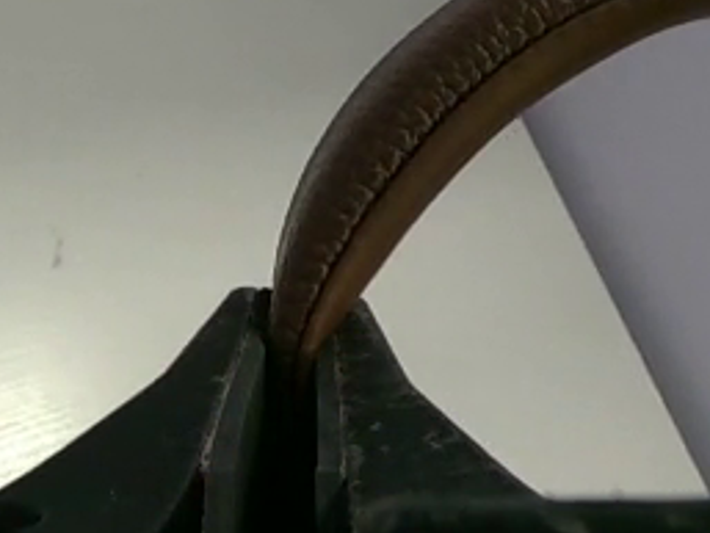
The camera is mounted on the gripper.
Out of pixel (x=589, y=34) and pixel (x=374, y=437), closest to the camera is pixel (x=374, y=437).
Looking at pixel (x=250, y=399) and pixel (x=203, y=100), the one further back is pixel (x=203, y=100).
Of the two, pixel (x=465, y=156) and pixel (x=592, y=211), the farther is pixel (x=592, y=211).
